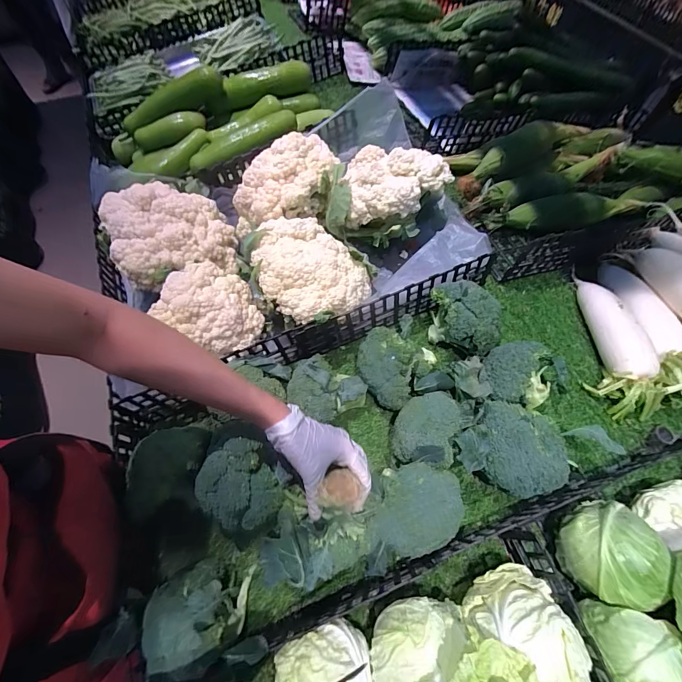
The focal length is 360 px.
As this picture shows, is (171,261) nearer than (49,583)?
No

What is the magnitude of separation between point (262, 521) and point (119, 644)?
0.19 metres

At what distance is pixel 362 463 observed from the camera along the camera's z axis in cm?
44.6

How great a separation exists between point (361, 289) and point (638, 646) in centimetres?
56.8

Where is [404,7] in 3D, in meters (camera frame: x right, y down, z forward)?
(0.191, -1.001, 1.084)

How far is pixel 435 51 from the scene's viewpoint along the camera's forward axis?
1.02m

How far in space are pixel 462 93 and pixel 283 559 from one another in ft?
4.16

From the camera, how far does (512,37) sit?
92.7cm

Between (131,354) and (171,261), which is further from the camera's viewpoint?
(171,261)

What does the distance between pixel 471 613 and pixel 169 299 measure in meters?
0.60

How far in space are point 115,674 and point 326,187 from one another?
0.78m

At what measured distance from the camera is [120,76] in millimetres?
1070

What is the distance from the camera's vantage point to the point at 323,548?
1.357 feet

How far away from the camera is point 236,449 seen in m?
0.46

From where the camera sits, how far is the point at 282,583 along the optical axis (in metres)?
0.51

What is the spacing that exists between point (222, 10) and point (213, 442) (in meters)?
1.47

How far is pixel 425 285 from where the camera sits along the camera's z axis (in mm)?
604

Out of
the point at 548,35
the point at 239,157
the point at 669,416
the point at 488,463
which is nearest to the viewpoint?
the point at 488,463

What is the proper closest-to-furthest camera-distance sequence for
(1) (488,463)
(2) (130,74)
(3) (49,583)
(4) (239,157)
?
1. (3) (49,583)
2. (1) (488,463)
3. (4) (239,157)
4. (2) (130,74)

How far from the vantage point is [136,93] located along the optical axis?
105.7 cm

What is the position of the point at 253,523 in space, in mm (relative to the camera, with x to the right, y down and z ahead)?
(-110, 230, 456)

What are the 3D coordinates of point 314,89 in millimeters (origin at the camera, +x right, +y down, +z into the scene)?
(-78, -735, 1058)

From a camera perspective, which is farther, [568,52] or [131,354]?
[568,52]
